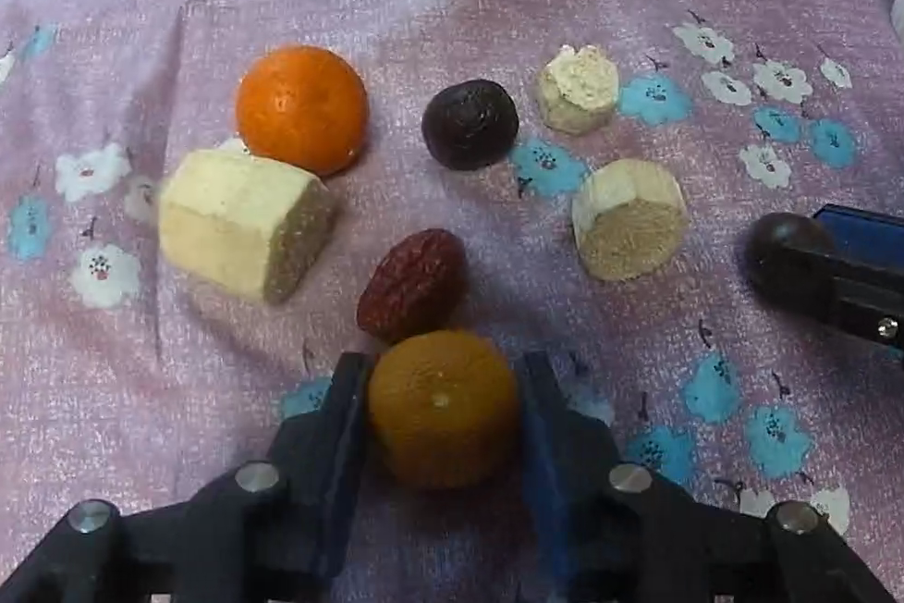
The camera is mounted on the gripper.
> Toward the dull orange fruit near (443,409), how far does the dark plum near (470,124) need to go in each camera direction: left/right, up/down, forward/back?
7 mm left, 59 mm down, 45 mm back
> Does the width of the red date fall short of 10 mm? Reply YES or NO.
NO
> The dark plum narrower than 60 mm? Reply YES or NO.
YES
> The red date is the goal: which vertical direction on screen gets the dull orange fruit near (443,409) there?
up
